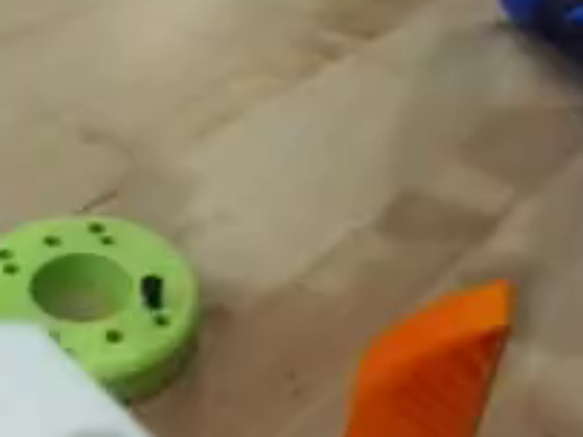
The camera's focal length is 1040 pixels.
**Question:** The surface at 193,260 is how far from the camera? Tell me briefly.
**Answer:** 43.5 centimetres, roughly.

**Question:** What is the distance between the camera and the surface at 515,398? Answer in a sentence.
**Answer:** The camera is 39.6 centimetres from the surface at 515,398.

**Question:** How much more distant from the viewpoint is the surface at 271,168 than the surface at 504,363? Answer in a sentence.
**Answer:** That's about 8.4 centimetres.

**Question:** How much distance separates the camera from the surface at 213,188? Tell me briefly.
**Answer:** Looks like 47.7 centimetres.

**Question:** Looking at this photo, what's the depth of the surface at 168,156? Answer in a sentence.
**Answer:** I'd say 49.1 centimetres.

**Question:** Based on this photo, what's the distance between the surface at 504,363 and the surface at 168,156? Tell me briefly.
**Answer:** Close to 18.3 centimetres.

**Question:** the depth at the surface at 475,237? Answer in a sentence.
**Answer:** It's roughly 47.1 centimetres from the lens.

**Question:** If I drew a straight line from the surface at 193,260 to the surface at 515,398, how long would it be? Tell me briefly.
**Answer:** Around 13.9 centimetres, point to point.

